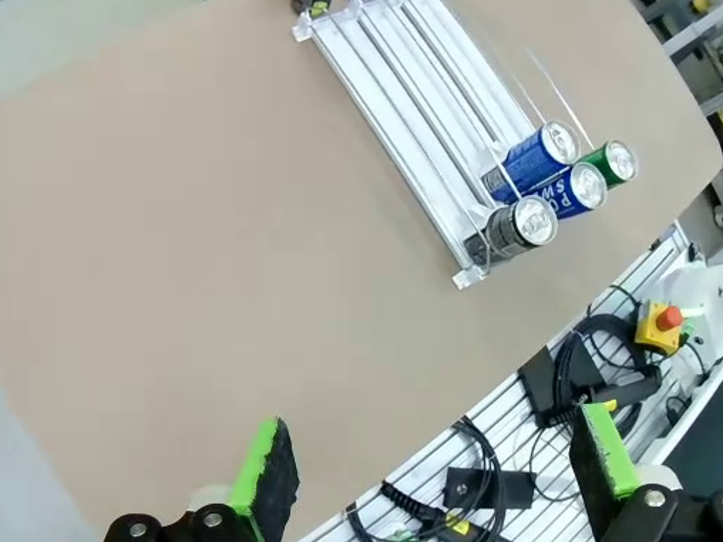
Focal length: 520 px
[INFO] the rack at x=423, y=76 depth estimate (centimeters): 63.0
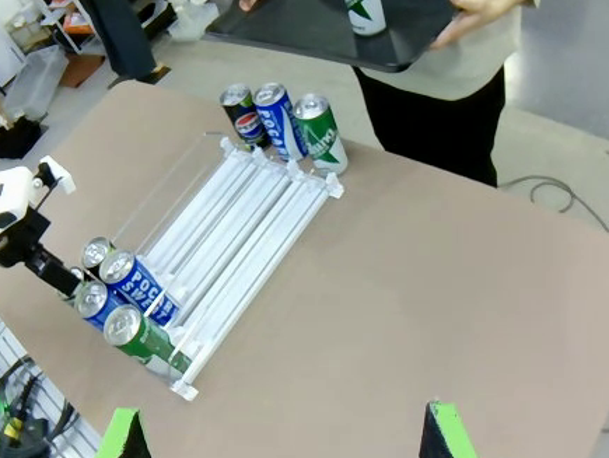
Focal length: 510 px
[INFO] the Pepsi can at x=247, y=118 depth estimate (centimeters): 78.9
